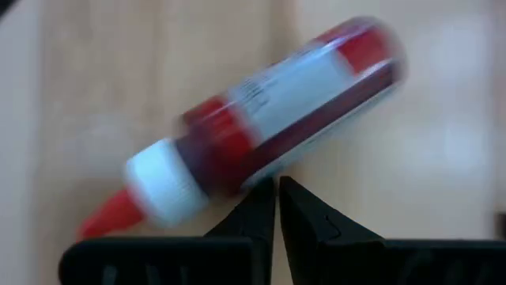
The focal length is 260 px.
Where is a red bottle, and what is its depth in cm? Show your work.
Location: (255, 126)
Opposite edges: (214, 96), (261, 178)
Span in the image = sqrt((261 - 214)^2 + (178 - 96)^2) = 95 px
Real span: about 3.0 cm
Depth = focal length * real span / span in the image = 260 * 3.0 / 95 = 8.2 cm
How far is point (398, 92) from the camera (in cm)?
12.5
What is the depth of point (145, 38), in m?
0.105
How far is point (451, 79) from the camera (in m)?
0.132
